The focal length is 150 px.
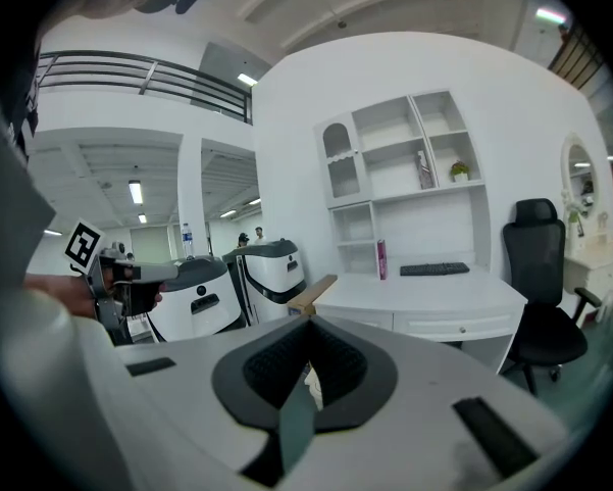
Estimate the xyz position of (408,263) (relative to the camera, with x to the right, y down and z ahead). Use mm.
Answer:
(786, 150, 1057)

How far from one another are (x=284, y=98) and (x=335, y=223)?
1856 millimetres

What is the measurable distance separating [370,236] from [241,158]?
8.562 ft

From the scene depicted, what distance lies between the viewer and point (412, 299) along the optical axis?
623mm

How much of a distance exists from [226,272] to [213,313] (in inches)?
10.57

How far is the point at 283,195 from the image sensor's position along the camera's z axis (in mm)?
1749

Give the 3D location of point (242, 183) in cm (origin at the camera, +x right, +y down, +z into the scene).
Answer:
(-172.3, -164.6, 373.9)

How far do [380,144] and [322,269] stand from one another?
4.188ft

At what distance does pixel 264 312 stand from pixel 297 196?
3.941 feet

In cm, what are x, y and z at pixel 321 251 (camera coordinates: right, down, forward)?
(15.6, 6.3, 155.6)

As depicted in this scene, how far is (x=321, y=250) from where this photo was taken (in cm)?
155.5

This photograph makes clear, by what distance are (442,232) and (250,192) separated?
4653 mm

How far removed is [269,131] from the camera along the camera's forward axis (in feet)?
5.659

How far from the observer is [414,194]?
0.803 meters

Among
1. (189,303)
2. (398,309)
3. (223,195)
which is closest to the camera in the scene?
(398,309)

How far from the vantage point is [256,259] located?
1.238m

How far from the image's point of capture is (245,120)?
2.018m

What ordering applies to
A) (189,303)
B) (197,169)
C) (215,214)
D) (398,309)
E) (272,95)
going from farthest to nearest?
(215,214) → (272,95) → (197,169) → (189,303) → (398,309)

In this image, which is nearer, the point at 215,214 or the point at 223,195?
the point at 223,195

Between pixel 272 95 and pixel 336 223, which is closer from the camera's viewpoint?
pixel 336 223

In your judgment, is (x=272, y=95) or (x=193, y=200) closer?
(x=193, y=200)

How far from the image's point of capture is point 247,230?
19.230 feet

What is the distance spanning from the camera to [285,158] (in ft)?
5.371
